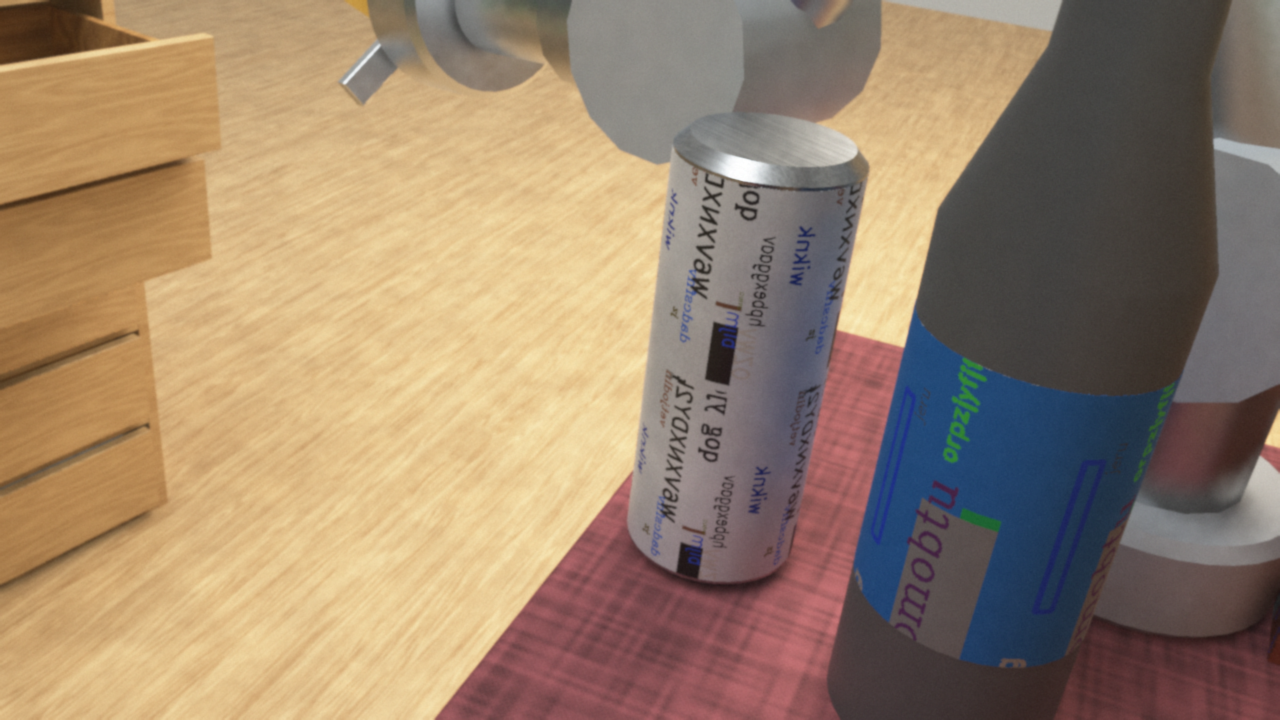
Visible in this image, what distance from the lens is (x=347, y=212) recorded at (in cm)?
213.9

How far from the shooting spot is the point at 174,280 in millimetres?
1828

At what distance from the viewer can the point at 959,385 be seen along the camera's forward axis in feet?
0.83

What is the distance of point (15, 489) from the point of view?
115.1 centimetres

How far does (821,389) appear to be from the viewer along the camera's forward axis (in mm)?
334

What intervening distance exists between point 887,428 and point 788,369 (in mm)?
41

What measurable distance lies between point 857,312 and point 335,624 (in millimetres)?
1103

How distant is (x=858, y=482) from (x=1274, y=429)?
1621mm

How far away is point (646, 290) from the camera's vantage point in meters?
1.98

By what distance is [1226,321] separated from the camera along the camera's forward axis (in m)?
0.31

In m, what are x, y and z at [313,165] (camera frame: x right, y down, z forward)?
(-0.652, -0.388, 2.332)

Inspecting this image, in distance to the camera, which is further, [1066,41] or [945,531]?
[945,531]

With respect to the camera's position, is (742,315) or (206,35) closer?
(742,315)

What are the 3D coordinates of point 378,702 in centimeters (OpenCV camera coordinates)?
(-24.7, 32.4, 110.5)

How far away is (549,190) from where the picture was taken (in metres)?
2.35

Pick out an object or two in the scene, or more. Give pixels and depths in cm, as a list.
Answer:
- can (741,340): 31.1 cm

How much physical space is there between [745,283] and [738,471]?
0.06 meters

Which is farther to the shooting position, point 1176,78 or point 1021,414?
point 1021,414
